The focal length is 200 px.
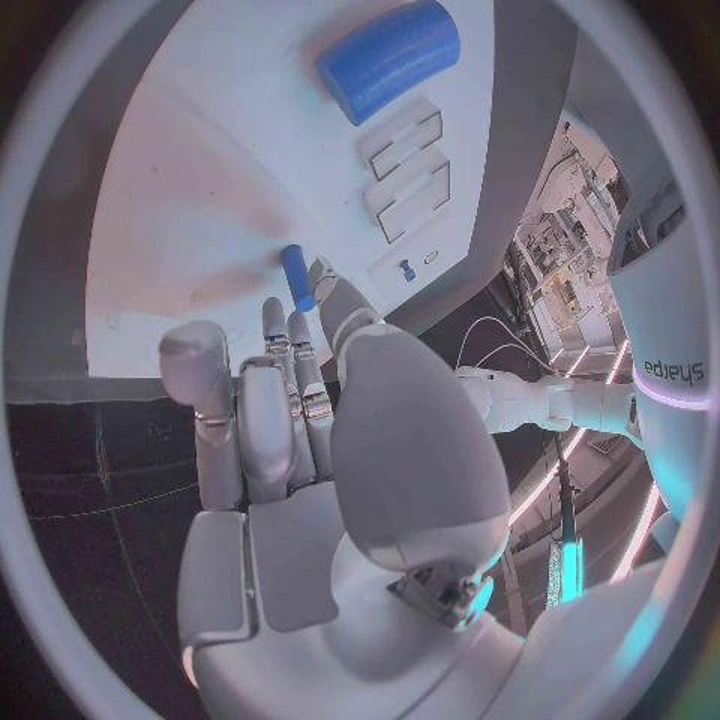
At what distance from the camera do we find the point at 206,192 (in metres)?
0.080

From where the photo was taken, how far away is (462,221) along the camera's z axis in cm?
22.5

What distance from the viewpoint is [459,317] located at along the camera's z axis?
71.5 centimetres

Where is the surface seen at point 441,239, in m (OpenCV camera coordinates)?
(0.117, -0.128, 0.237)

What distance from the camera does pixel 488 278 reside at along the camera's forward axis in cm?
55.7

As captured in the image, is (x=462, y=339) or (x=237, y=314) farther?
(x=462, y=339)

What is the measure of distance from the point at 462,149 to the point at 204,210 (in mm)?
205

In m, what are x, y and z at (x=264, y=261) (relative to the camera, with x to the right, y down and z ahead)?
(-0.071, -0.062, 0.146)

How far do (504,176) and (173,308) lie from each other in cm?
38.0

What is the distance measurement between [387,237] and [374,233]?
0.072 feet

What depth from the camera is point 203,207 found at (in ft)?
0.281

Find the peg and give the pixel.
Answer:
[297, 278]

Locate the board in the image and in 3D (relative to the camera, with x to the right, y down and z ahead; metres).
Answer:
(195, 197), at (-0.087, -0.072, 0.078)

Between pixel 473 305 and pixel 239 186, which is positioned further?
pixel 473 305

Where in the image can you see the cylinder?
[389, 59]

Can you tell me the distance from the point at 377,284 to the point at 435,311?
376 mm

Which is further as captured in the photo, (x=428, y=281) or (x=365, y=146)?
(x=428, y=281)

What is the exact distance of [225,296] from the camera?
0.151 meters

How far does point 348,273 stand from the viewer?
0.702 ft

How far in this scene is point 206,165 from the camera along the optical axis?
2.73 inches
